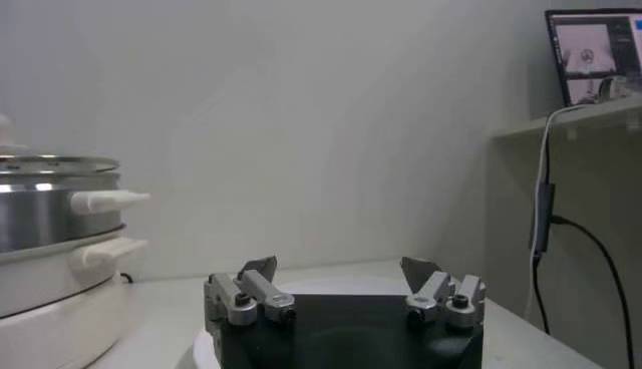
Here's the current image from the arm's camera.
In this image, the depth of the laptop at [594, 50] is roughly 0.746 meters.
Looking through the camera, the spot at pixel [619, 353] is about 0.810 meters away.
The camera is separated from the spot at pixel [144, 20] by 0.688 meters.
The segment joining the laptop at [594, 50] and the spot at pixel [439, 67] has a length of 0.349 meters.
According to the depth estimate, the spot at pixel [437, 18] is 0.765 meters from the camera.
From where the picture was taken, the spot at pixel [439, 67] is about 0.768 meters away.
